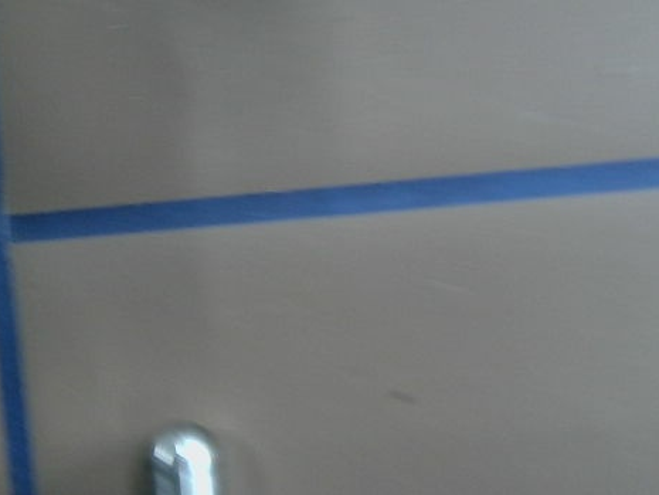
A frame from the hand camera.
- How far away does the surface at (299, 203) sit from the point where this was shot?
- 8.8 in
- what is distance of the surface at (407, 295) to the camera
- 8.7 in
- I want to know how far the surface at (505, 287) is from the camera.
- 8.5 in
